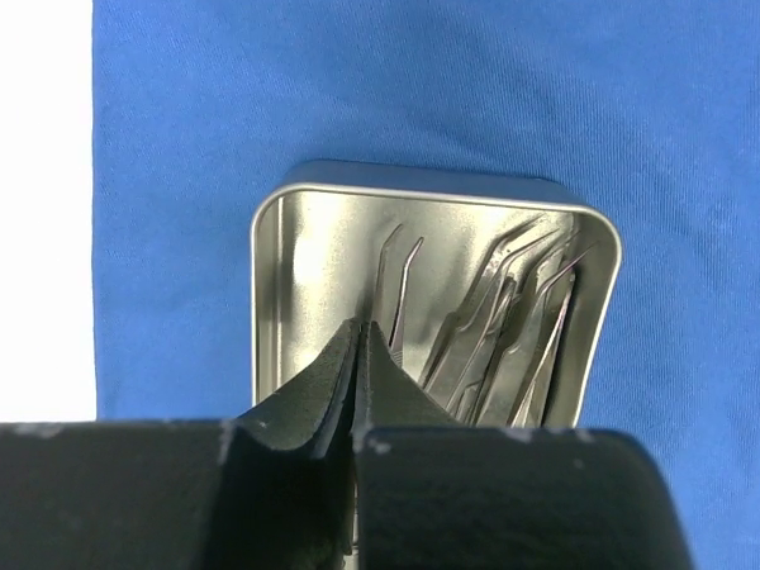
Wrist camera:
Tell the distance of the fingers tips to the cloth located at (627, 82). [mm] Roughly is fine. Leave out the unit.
98
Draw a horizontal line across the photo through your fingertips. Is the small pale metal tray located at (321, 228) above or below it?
above
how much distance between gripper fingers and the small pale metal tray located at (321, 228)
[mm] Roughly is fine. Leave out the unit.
33
